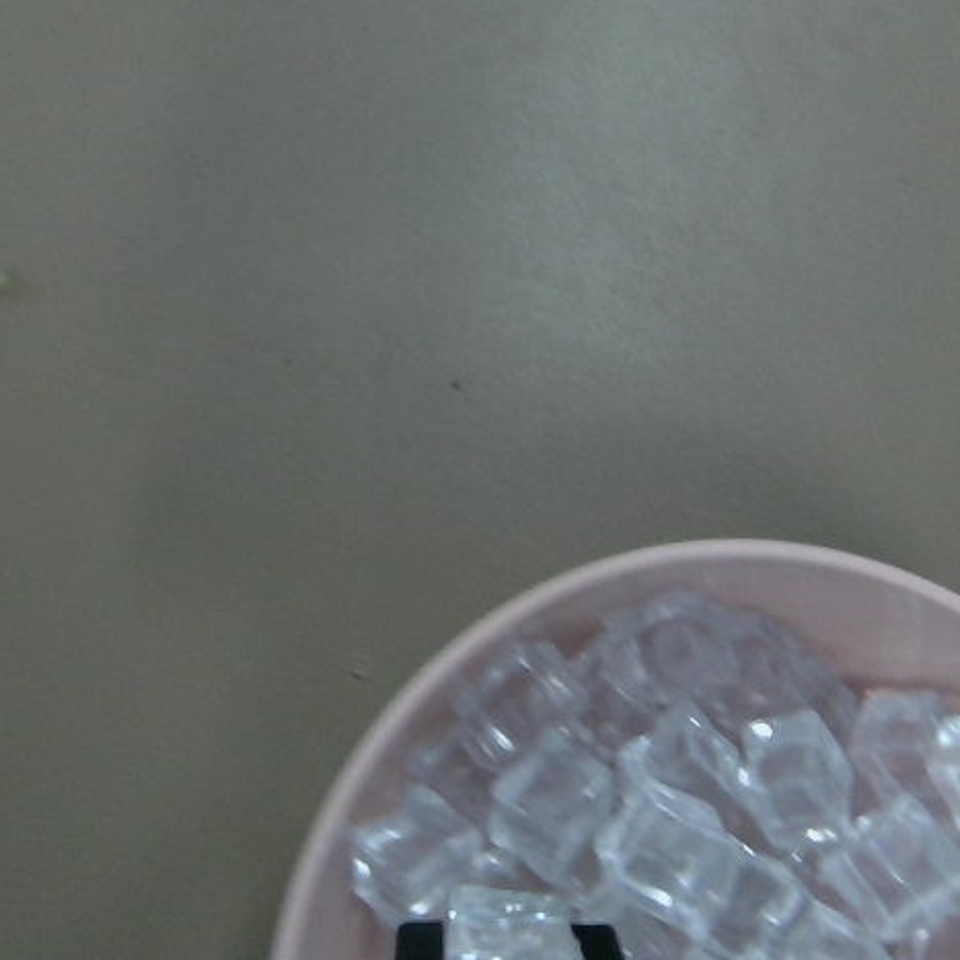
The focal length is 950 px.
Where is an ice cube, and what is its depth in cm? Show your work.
Position in the image: (412, 856)
Edge pixels: (369, 903), (452, 808)
Apparent span = √((452 - 369)² + (903 - 808)²) = 126 px
Actual span ≈ 2.8 cm
Distance from the camera = focal length · actual span / apparent span = 950 · 2.8 / 126 = 21.1 cm
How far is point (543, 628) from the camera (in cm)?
22.6
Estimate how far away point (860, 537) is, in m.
0.309
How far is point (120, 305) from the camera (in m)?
0.312
